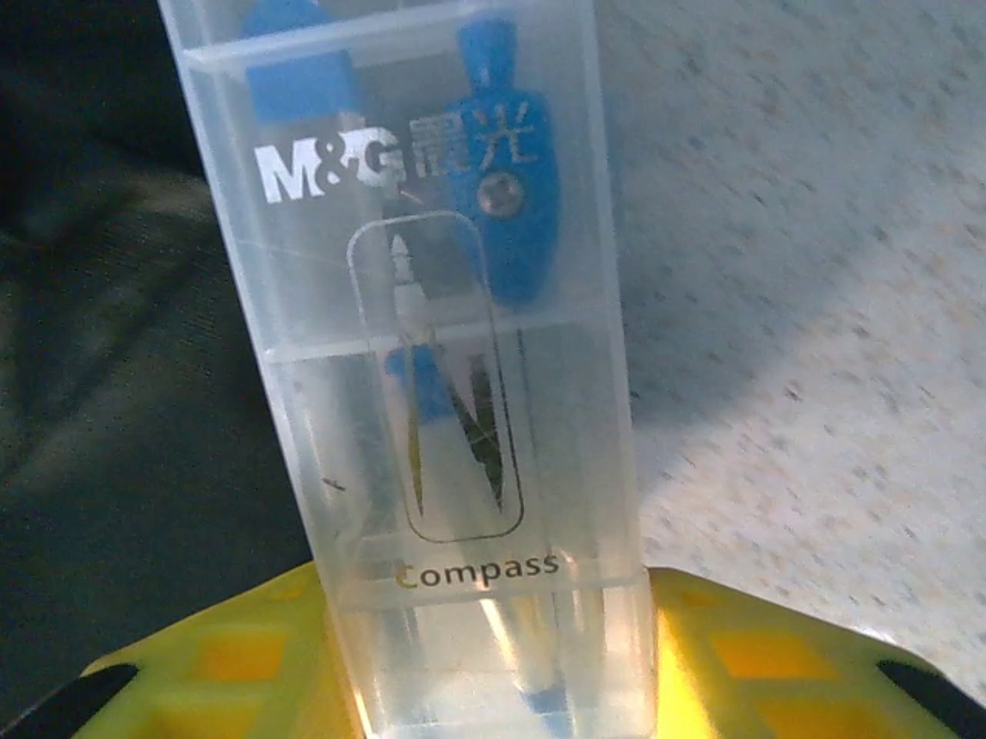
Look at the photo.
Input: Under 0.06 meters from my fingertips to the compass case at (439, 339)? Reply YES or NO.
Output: YES
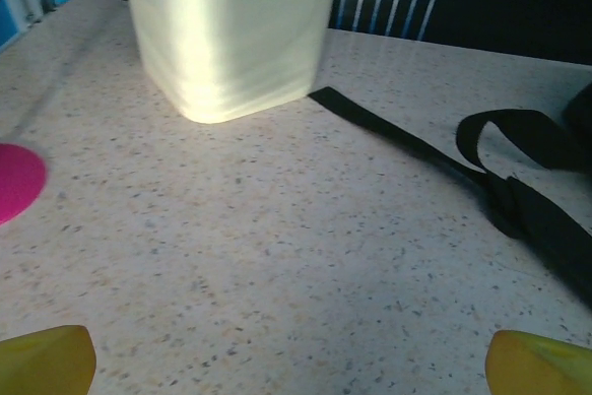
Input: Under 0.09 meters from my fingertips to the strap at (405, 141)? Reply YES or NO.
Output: NO
